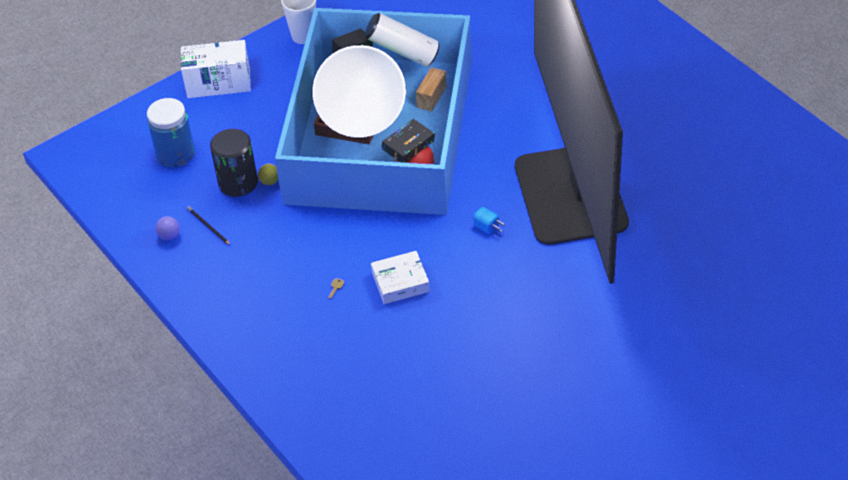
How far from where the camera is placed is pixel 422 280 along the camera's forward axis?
2822mm

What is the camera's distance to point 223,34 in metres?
4.675

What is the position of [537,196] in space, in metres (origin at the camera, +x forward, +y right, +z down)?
(2.960, 0.204, -0.078)

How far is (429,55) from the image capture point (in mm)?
3081

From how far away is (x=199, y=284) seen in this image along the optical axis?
2.877 meters

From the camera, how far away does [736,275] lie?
9.286 ft

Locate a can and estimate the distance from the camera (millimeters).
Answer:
[234,162], 2937 millimeters

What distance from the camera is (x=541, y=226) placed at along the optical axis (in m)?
2.912

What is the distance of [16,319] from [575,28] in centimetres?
193.4

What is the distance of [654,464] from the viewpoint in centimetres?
258.9

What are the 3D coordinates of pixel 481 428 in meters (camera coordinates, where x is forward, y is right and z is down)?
(2.650, 0.092, 0.303)

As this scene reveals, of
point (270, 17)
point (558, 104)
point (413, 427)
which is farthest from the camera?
point (270, 17)

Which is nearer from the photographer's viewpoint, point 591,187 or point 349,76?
point 591,187

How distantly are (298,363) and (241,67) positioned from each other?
0.674 m

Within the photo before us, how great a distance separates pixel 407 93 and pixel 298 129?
244 mm

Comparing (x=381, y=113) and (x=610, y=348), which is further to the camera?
(x=381, y=113)

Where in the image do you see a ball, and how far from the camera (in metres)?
[268,174], 2.995 metres

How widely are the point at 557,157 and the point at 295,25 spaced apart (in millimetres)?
601

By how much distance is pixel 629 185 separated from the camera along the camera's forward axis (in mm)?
2980
